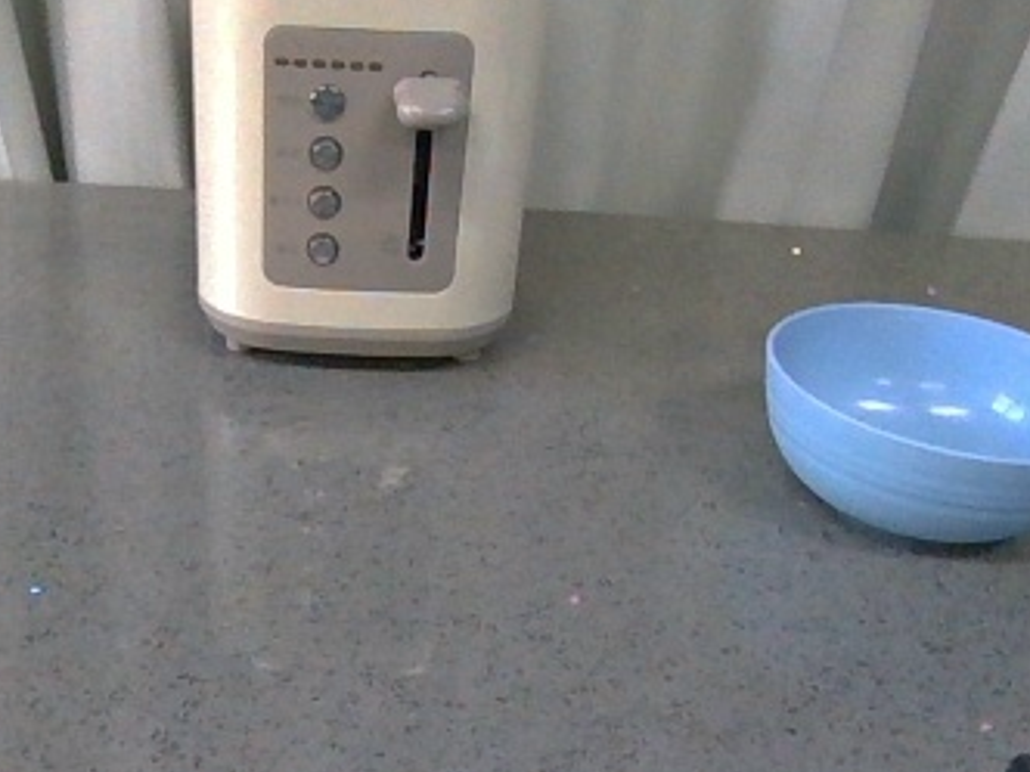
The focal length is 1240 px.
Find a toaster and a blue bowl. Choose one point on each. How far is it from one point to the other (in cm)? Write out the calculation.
Toaster: pixel (370, 122), depth: about 50.9 cm
Blue bowl: pixel (953, 420), depth: about 51.9 cm
Offset in the image plane: about 27.4 cm
Depth offset = 51.9 - 50.9 = 1.0 cm
Total distance = sqrt(offset in the image plane^2 + depth offset^2) = sqrt(27.4^2 + 1.0^2) = 27.4 cm
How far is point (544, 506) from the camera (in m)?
0.484
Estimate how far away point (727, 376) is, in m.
0.594
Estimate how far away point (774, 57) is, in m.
0.723
